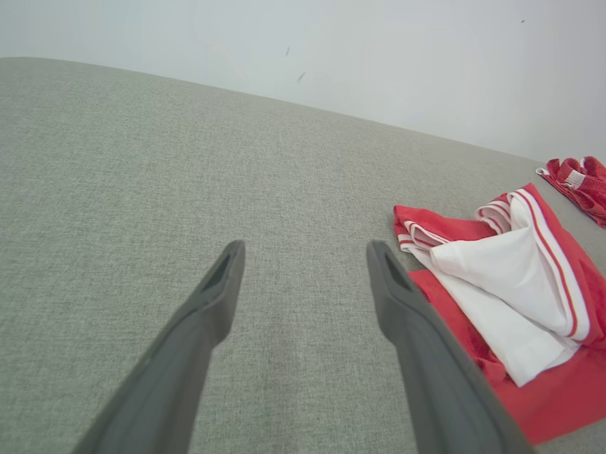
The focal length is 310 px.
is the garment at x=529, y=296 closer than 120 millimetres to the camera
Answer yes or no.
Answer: no
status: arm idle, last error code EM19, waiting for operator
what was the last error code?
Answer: the last error code was EM19.
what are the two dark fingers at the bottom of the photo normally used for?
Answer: they're used for gripping and picking things up.
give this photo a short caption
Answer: crumpled fabric beside a robot gripper
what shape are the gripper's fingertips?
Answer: narrow with rounded tips
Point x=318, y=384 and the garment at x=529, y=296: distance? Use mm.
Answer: 160 millimetres
